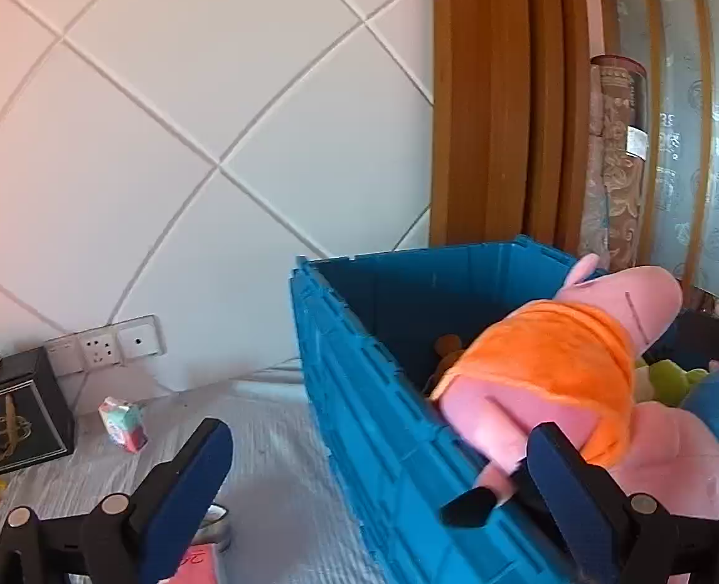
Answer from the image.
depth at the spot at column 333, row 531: 42.8 cm
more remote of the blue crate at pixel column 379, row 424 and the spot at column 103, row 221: the spot at column 103, row 221
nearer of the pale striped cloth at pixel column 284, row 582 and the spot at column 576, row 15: the pale striped cloth at pixel column 284, row 582
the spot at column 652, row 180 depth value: 102.6 cm
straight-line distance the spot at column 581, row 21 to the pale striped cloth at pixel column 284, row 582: 129.2 cm
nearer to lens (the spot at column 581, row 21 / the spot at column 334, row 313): the spot at column 334, row 313
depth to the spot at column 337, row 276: 53.9 cm
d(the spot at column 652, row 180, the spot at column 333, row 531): 141.2 cm
